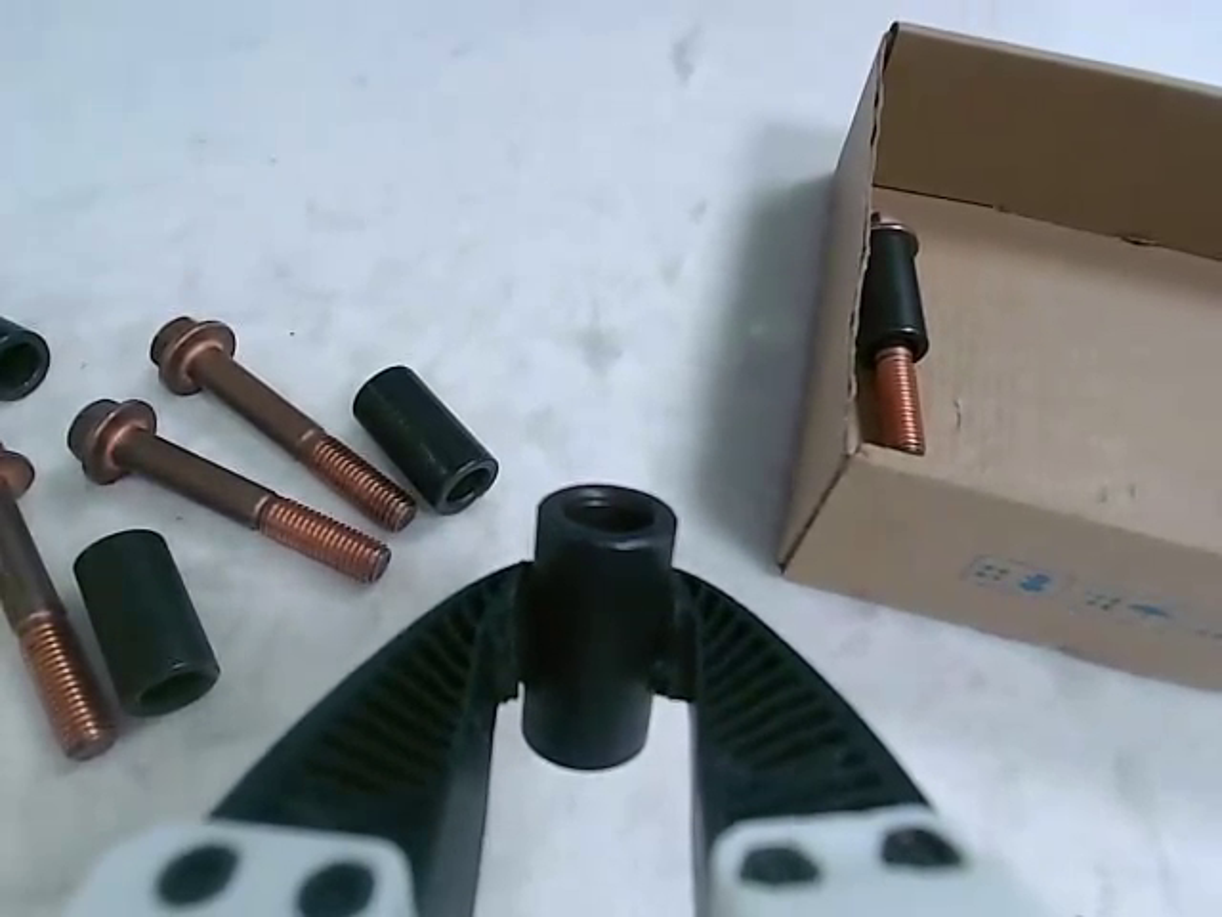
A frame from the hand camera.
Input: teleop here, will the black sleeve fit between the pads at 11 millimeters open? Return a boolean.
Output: False
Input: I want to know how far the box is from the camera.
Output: 158 millimeters.
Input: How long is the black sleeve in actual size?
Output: 40 millimeters.
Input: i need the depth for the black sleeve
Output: 111 millimeters.
